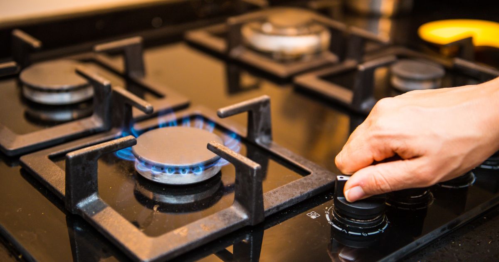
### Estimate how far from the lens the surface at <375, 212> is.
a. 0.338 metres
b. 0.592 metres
b.

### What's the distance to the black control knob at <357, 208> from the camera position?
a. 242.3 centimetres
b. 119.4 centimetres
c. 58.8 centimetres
c.

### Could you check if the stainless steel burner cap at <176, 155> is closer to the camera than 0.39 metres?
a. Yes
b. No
b.

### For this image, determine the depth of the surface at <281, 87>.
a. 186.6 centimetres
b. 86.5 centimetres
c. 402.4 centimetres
b.

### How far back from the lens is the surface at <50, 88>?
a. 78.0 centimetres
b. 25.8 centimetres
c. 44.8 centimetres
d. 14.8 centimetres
a.

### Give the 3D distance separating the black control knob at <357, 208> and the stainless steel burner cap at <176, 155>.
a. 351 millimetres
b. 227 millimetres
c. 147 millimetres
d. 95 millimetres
c.

